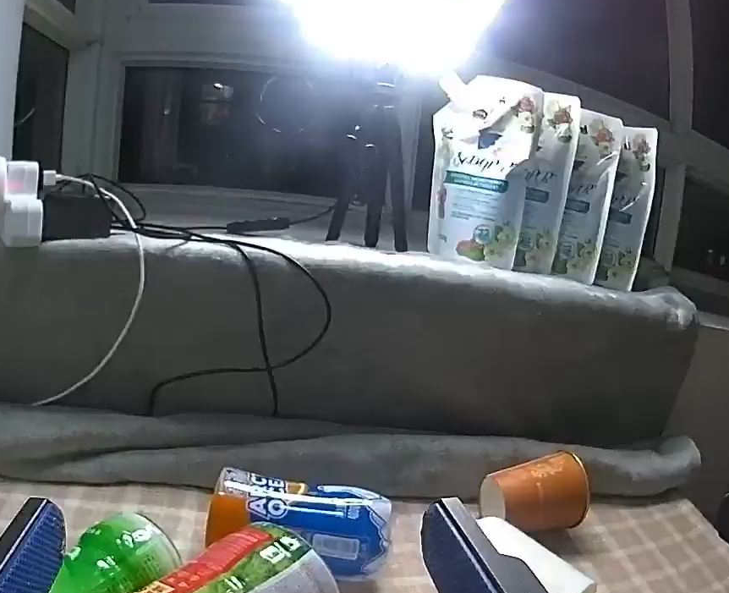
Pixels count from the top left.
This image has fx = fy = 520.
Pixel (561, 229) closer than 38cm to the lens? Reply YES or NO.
NO

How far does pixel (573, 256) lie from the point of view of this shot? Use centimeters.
about 62.1cm

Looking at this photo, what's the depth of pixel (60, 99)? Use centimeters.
about 91.8cm

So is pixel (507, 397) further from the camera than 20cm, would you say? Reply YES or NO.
YES

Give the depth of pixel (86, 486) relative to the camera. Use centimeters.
about 35.9cm

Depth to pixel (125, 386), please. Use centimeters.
about 41.1cm

